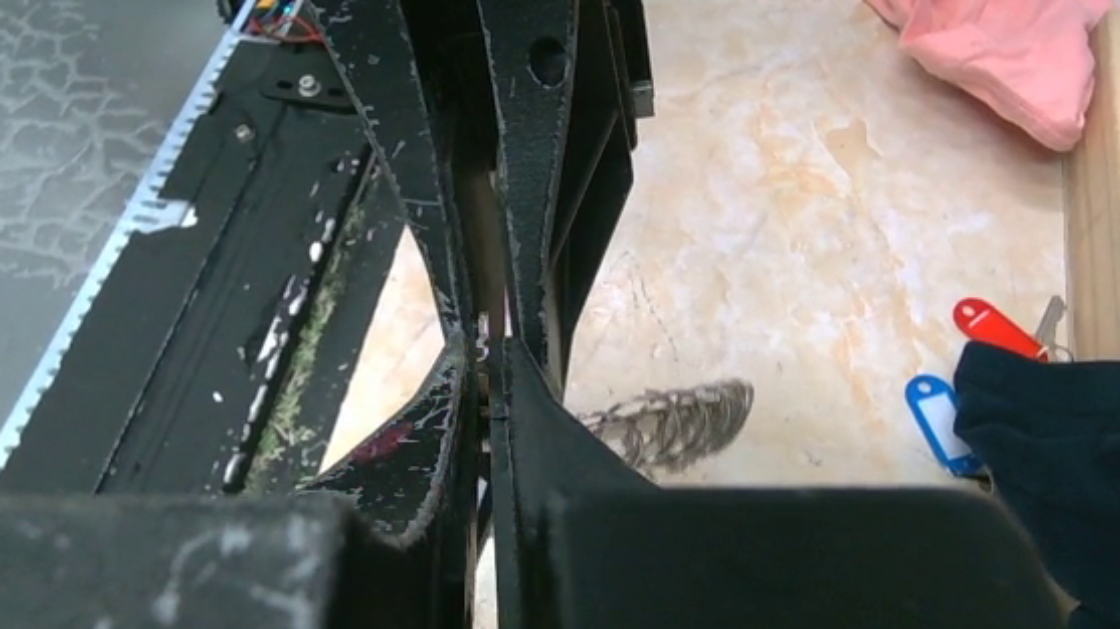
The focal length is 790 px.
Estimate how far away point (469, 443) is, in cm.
9.3
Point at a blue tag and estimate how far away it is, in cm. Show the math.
Location: (929, 396)
Endpoints: (920, 376), (969, 475)
Span in the image = √((969 - 920)² + (475 - 376)²) = 110 px
Actual span ≈ 4.9 cm
Distance = focal length · actual span / span in the image = 790 · 4.9 / 110 = 35.2 cm
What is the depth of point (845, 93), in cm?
47.9
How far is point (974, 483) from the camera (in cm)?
35.6
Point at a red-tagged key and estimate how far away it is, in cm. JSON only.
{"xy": [980, 320], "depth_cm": 39.6}
